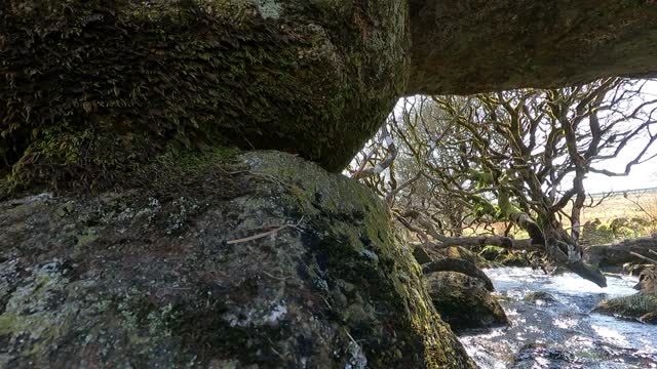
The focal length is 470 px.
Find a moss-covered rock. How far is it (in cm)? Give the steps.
Location: (464, 300)
Endpoints: (426, 278), (505, 324)
Apparent span = sqrt((505 - 426)^2 + (324 - 278)^2) = 91 px
True span: about 67.0 cm
Distance from the camera = focal length * true span / apparent span = 470 * 67.0 / 91 = 346.0 cm
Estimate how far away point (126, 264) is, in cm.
92.3
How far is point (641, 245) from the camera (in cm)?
463.4
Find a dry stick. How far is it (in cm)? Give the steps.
Location: (265, 233)
Endpoints: (226, 243), (303, 219)
Apparent span = sqrt((303 - 226)^2 + (243 - 219)^2) = 81 px
True span: about 16.8 cm
Distance from the camera = focal length * true span / apparent span = 470 * 16.8 / 81 = 97.5 cm
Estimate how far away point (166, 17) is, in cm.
104.3
